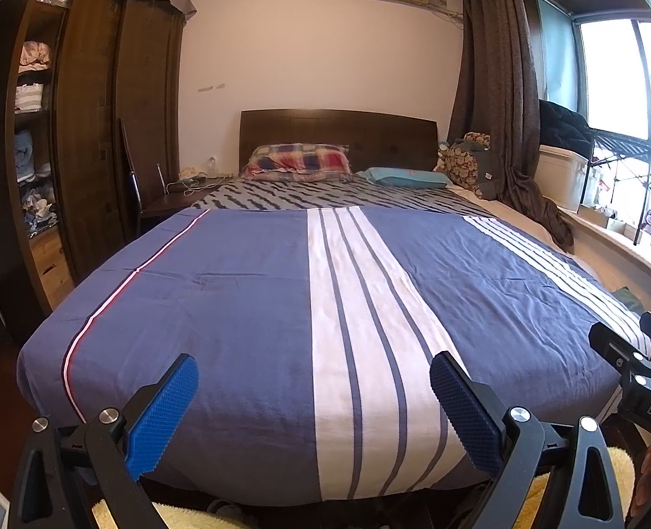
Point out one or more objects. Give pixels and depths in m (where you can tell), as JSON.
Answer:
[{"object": "dark wooden headboard", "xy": [339, 130], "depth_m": 1.905}, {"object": "teal pillow", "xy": [408, 178], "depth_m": 1.654}, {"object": "open dark wooden wardrobe", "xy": [84, 116]}, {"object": "plaid red-and-blue pillow", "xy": [300, 162], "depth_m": 1.644}]

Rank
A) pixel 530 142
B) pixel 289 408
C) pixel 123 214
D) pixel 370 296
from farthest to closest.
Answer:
pixel 123 214
pixel 530 142
pixel 370 296
pixel 289 408

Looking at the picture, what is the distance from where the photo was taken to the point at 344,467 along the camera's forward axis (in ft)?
0.915

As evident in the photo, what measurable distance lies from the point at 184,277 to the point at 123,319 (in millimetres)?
169

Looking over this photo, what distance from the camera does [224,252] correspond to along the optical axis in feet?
2.141

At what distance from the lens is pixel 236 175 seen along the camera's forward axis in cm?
203.9

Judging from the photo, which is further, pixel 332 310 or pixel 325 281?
pixel 325 281

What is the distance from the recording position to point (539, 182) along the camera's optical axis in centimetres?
126.2

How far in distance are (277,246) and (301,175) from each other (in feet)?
3.484

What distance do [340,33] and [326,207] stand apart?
5.373 ft

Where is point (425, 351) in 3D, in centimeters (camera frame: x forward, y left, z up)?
(35.4, -13.4, -11.5)

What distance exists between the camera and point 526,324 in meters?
0.401

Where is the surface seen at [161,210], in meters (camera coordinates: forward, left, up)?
(1.395, 0.912, 0.310)

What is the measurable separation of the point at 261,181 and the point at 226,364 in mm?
1470

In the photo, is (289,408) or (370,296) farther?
(370,296)

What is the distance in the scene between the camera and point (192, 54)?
1629 millimetres

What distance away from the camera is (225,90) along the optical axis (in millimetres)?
1795

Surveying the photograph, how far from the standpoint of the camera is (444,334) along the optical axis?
0.387m
